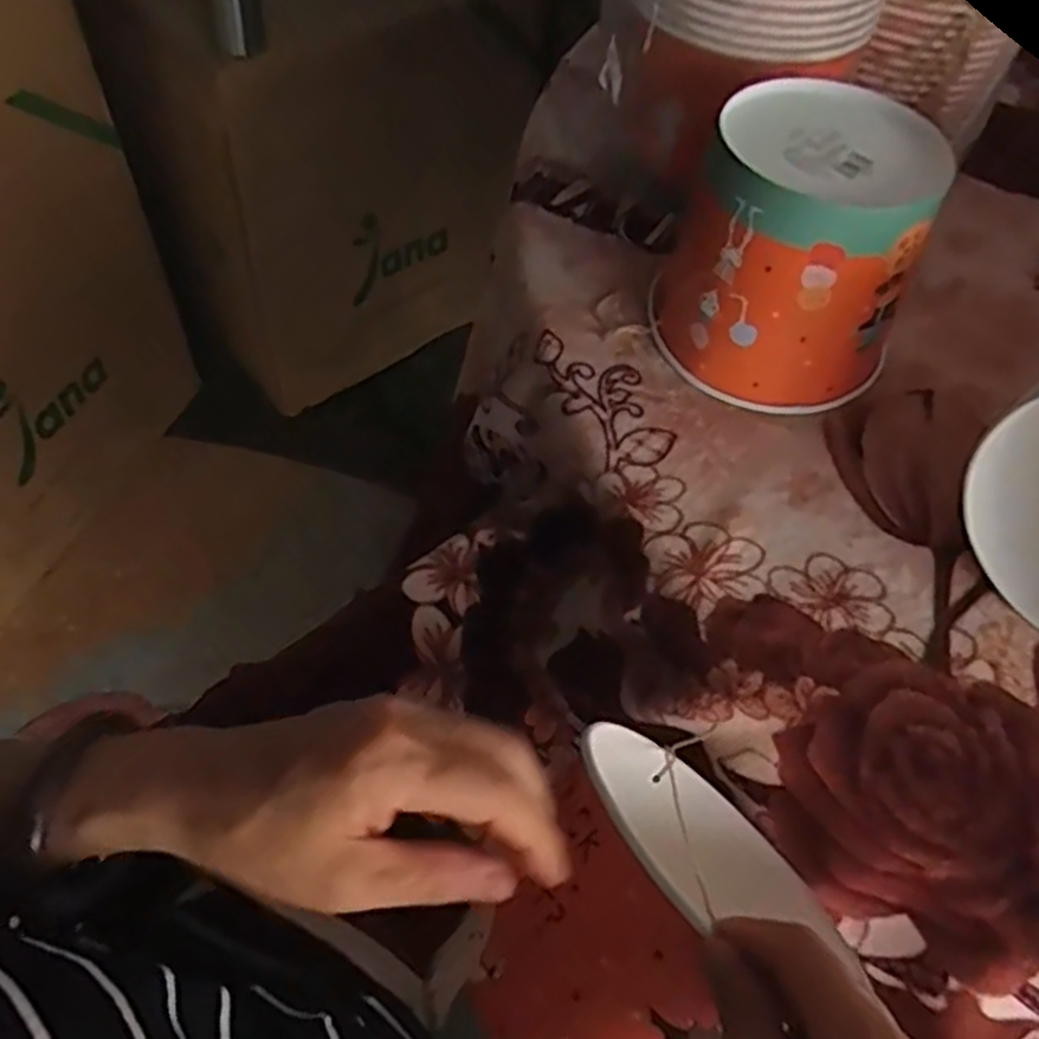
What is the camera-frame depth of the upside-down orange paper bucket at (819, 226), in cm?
50.4
